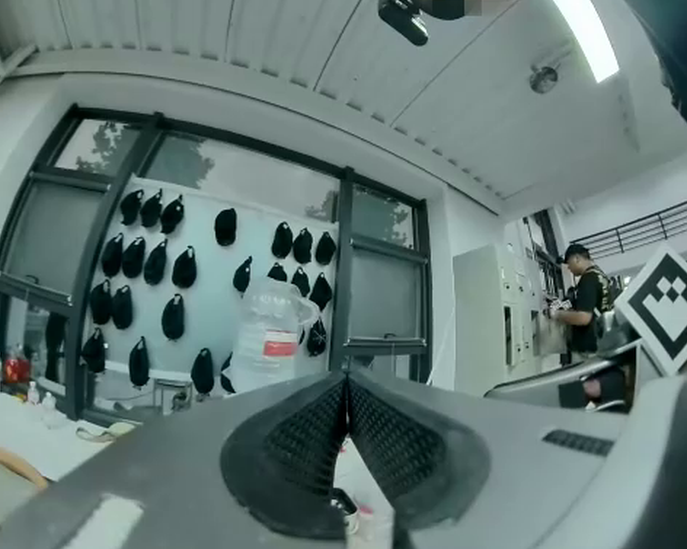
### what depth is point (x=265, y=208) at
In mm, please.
Approximately 1527 millimetres

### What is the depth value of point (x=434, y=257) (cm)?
Approximately 202 centimetres

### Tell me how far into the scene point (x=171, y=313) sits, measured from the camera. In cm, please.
Approximately 110 centimetres

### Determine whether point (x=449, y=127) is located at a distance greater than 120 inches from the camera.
No

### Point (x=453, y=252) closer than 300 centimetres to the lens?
Yes

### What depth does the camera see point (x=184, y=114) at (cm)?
Approximately 123 centimetres

